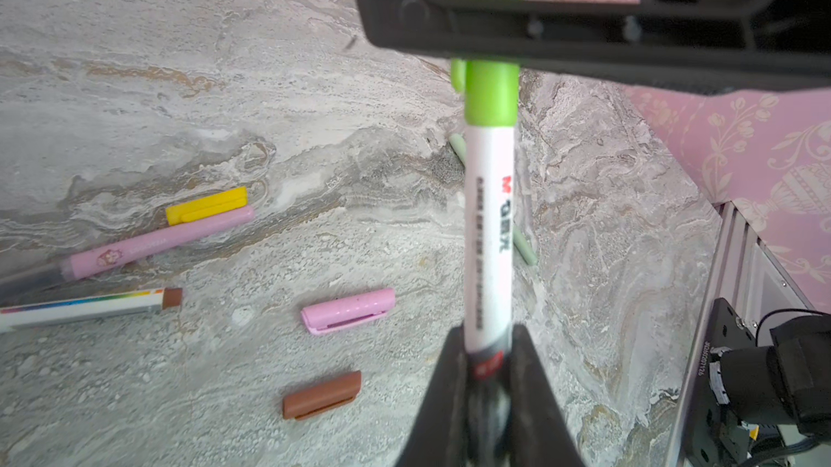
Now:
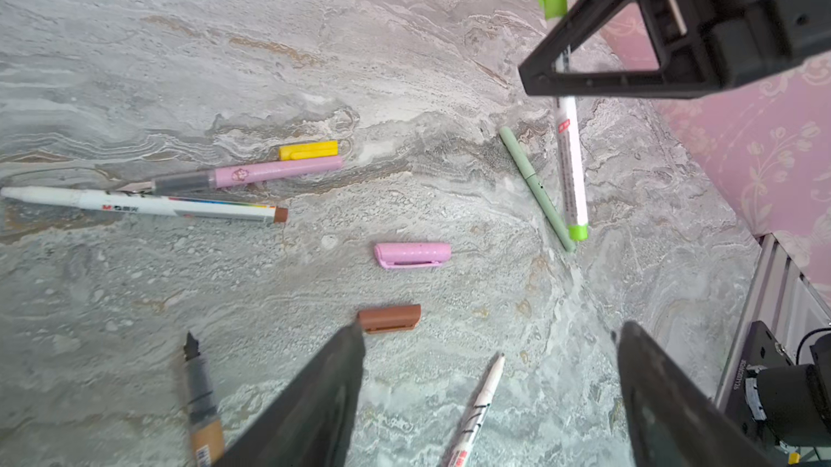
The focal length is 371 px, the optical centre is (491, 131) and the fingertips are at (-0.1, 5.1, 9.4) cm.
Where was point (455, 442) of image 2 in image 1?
out of view
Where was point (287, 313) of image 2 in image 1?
[189, 420]
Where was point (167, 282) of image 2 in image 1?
[9, 422]
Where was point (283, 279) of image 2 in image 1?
[182, 377]
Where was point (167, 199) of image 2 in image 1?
out of view
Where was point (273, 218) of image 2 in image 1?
[161, 304]
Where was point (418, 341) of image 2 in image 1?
[362, 411]
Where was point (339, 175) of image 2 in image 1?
[252, 228]
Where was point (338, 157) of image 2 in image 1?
[247, 207]
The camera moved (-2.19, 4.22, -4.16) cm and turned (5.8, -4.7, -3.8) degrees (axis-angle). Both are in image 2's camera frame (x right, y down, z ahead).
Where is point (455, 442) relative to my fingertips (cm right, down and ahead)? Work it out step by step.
Match in image 1: out of view, so can't triangulate
Depth ≈ 24.0 cm
Right of the camera ≈ -2.3 cm
Down from the camera ≈ 18.9 cm
Offset = (right, down, depth) - fingertips = (-2.3, 18.9, 24.0) - (-0.1, 5.1, 9.4) = (-2.2, 13.8, 14.6) cm
Between the fingers? no
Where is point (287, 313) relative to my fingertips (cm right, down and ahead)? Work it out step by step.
Match in image 1: (189, 420)
Lens distortion: small
With the camera's turn undone = (189, 420) rotated by (-5.8, 4.7, 3.8) degrees = (195, 442)
Shift in y = 442 - 313 = 129 px
Pixels from centre = 442 - 131 = 311 px
Depth = (focal length · move down - pixels from centre · move ahead) / shift = (371 · 4.22 - 311 · (-4.16)) / 129 = (1565.62 - (-1293.76)) / 129 = 2859.38 / 129 = 22.2 cm
Right of the camera ≈ -12.2 cm
Down from the camera ≈ 10.2 cm
Offset = (right, down, depth) - fingertips = (-12.2, 10.2, 22.2) - (-0.1, 5.1, 9.4) = (-12.1, 5.1, 12.8) cm
Between the fingers? no
